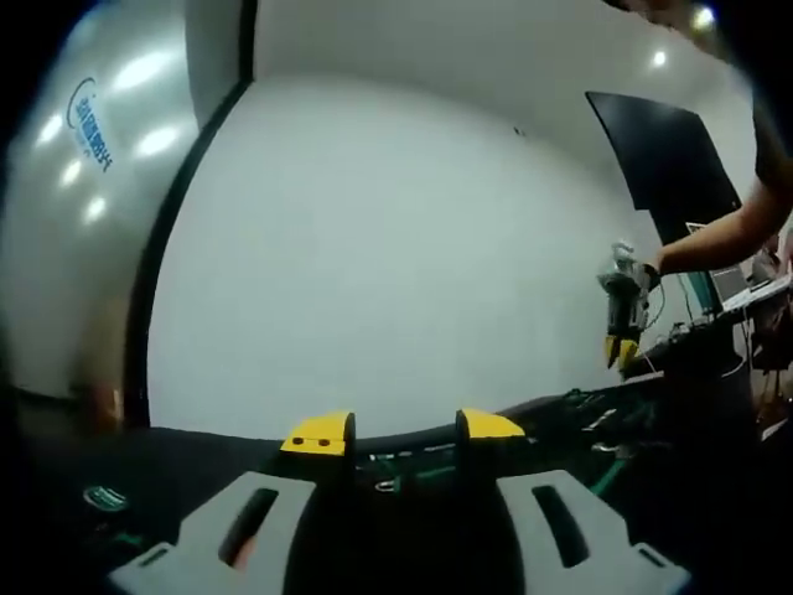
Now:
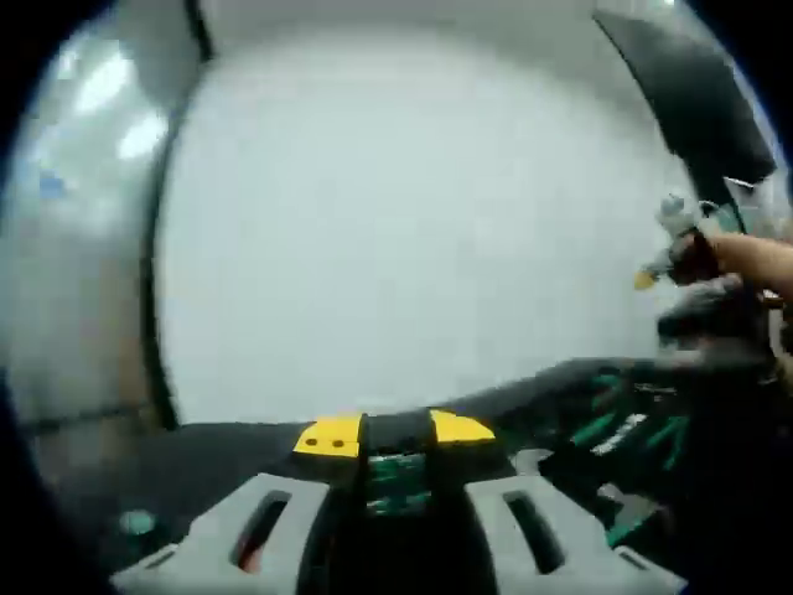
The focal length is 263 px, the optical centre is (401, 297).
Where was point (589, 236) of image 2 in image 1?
[565, 293]
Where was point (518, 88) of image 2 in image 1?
[518, 155]
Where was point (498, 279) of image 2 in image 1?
[481, 321]
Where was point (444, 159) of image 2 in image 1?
[445, 210]
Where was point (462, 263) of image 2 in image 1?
[451, 302]
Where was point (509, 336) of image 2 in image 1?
[487, 373]
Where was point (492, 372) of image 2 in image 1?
[469, 404]
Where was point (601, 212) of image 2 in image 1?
[579, 273]
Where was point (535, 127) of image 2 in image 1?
[528, 192]
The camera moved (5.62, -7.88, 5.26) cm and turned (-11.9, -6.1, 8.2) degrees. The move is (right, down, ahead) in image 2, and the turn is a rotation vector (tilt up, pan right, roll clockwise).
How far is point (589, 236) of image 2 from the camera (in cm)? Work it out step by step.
In image 1: (565, 293)
Lens distortion: too large to triangulate
Estimated depth ≈ 82.9 cm
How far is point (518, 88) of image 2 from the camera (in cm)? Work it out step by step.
In image 1: (518, 155)
Lens distortion: too large to triangulate
Estimated depth ≈ 93.4 cm
